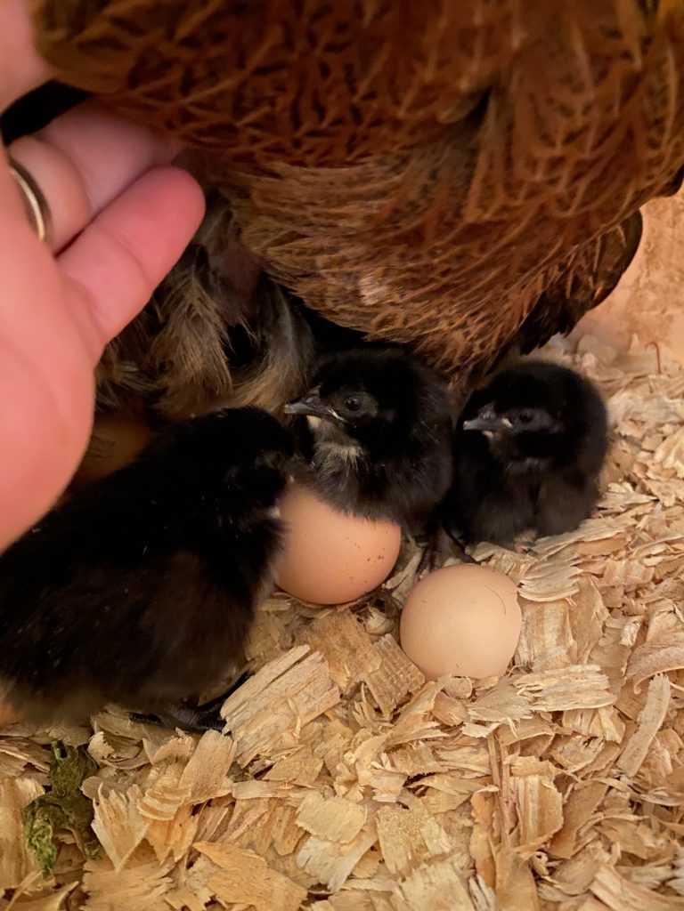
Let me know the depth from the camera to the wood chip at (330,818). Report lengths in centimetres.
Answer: Estimated at 39.3 centimetres.
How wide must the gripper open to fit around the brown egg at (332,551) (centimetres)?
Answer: My estimate is 3.7 centimetres.
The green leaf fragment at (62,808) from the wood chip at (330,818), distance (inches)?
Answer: About 3.1 inches, straight-line.
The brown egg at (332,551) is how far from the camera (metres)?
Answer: Roughly 0.434 metres from the viewpoint.
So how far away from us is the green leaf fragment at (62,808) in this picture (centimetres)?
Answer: Roughly 39.0 centimetres from the viewpoint.
